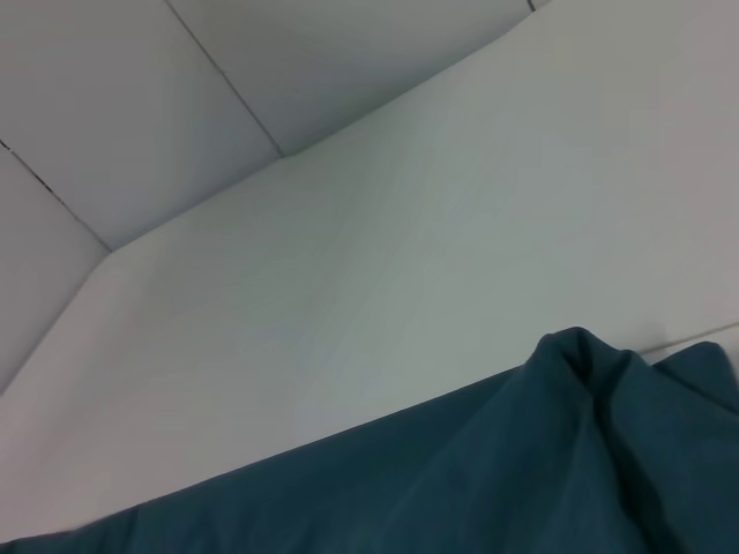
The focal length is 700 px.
Operator: How far is the point at 573,37 from me, looking through this camera? Measure in centimeters. Answer in a sentence.
Robot: From where the picture was taken, the point at 573,37 is about 71.2 centimeters away.
Operator: How much distance separates the camera from the point at 129,491? Measure in centimeters. Answer in a sentence.
Robot: The scene depth at the point at 129,491 is 55.9 centimeters.
Operator: How much depth separates the point at 211,404 from the point at 434,29? Measure in centimeters. Answer in a sentence.
Robot: Relative to the camera, the point at 434,29 is deeper than the point at 211,404 by 27.4 centimeters.
Operator: distance camera the point at 365,74
Measure in centimeters. Answer in a sentence.
Robot: The picture puts the point at 365,74 at a depth of 91.2 centimeters.
Operator: Next, the distance between the point at 211,404 and the point at 492,279. Measure in centimeters. Answer in a sentence.
Robot: The point at 492,279 lies at a distance from the point at 211,404 of about 26.4 centimeters.
Operator: From the camera, how far is the point at 358,320? Measure in centimeters. Answer in a sentence.
Robot: The z-distance from the camera to the point at 358,320 is 54.3 centimeters.
